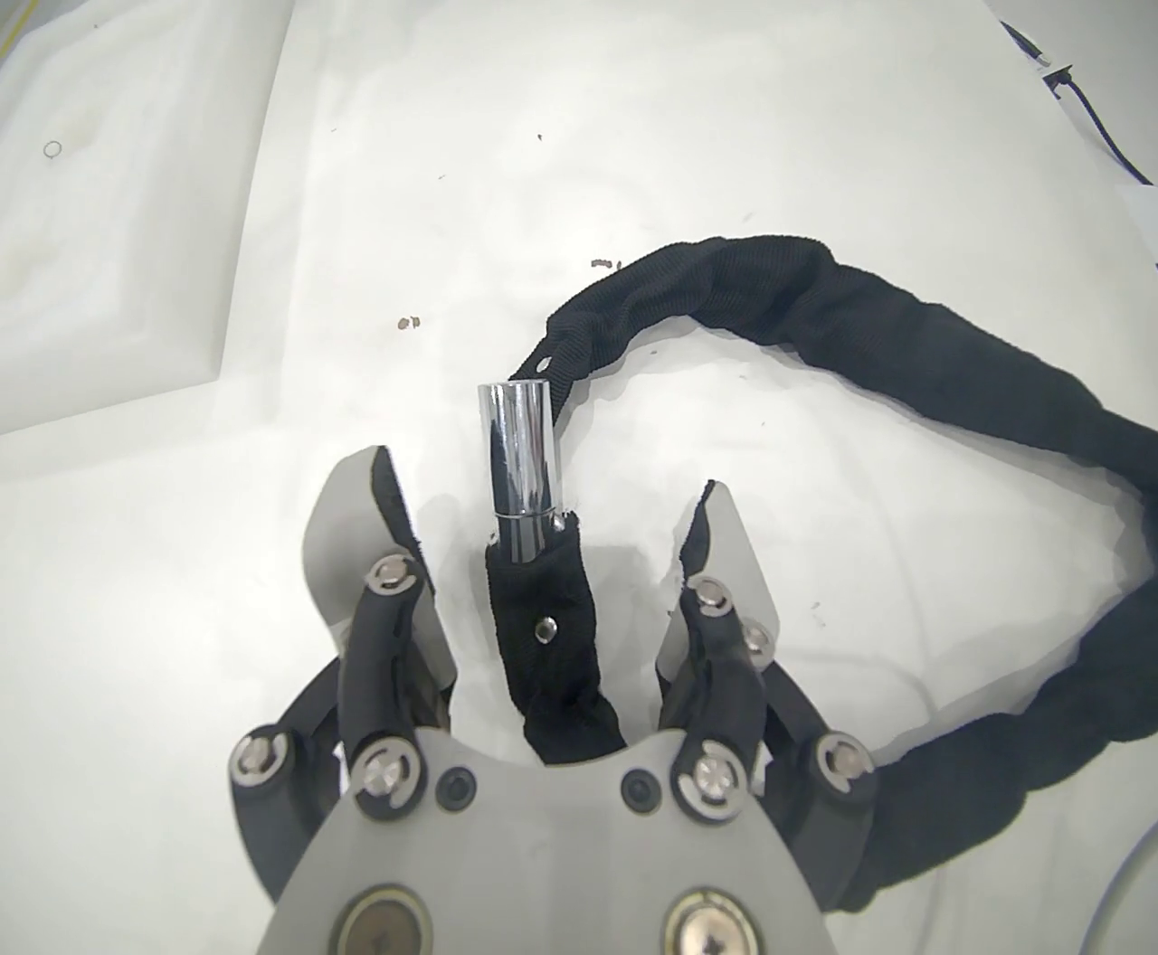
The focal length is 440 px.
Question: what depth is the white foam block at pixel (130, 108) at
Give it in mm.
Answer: Roughly 182mm

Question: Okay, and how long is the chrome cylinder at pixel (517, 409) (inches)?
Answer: Roughly 1.8in

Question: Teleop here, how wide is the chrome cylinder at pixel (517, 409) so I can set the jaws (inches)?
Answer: Roughly 0.7in

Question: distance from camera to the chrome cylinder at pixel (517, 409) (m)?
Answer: Roughly 0.109m

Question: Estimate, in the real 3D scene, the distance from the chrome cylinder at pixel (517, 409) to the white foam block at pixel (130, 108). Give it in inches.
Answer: Roughly 10.4in

